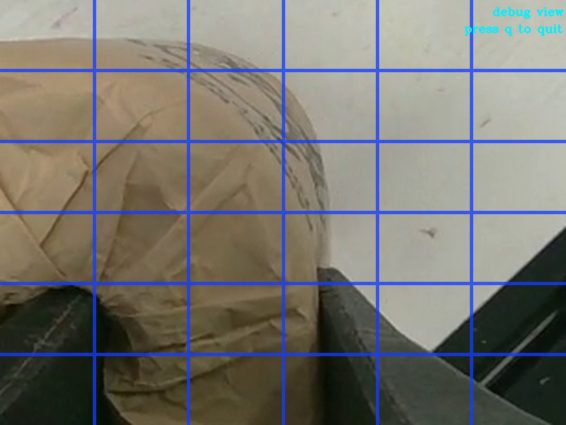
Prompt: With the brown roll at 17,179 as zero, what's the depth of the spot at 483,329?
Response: 22.0 centimetres

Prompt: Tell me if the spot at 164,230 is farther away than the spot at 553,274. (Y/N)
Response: N

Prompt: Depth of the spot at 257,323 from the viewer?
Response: 12.1 centimetres

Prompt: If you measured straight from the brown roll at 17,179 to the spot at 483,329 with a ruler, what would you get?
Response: 25.6 centimetres

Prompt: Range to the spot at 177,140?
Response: 11.8 centimetres

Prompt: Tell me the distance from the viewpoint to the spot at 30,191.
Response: 11.6 centimetres

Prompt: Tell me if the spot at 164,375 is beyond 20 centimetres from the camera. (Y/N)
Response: N

